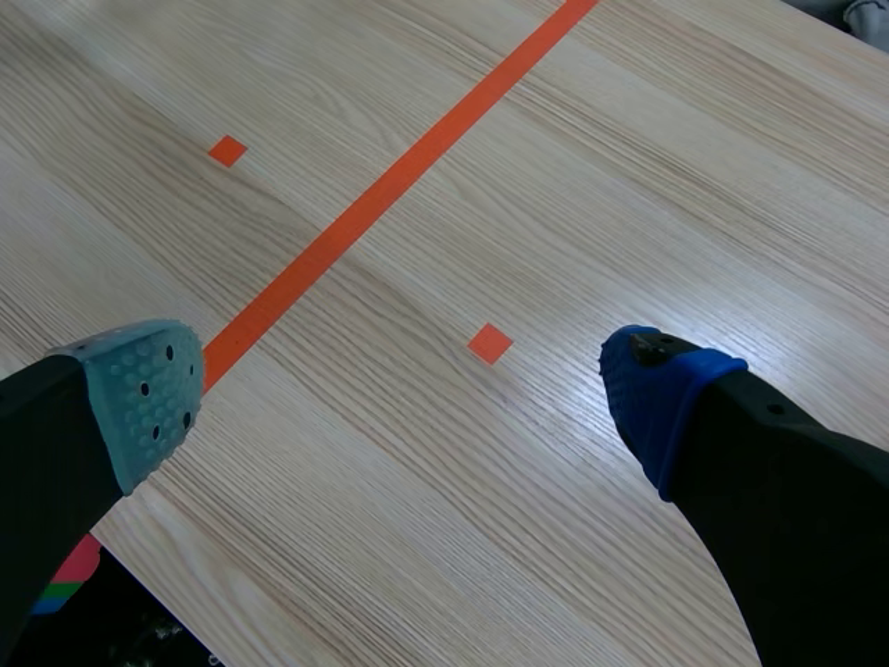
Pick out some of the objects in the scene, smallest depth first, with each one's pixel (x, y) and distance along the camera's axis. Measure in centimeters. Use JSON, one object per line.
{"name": "orange tape strip", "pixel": [266, 309], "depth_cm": 32.5}
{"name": "orange square sticker", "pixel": [489, 343], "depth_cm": 32.6}
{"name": "orange square sticker", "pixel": [228, 150], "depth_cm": 36.4}

